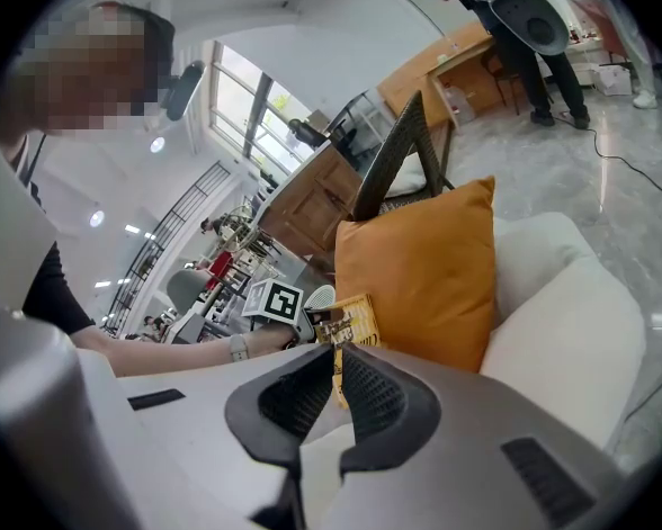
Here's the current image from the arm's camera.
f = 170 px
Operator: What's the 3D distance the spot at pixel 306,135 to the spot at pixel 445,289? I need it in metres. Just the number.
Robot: 2.74
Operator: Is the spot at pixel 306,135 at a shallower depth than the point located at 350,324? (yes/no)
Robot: No
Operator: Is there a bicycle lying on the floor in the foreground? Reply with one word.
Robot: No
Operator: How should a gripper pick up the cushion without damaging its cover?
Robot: Pinch a soft edge or corner gently and lift it slowly, without dragging the fabric.
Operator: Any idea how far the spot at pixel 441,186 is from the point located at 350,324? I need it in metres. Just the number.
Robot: 0.58
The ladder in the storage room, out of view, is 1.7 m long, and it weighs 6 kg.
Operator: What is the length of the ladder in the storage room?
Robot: 1.7 m
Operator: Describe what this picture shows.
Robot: A wide-angle view past a gripper's dark jaws shows a person reaching in beside a yellow packet and an orange cushion, in a bright room with chairs, wooden furniture and other people.
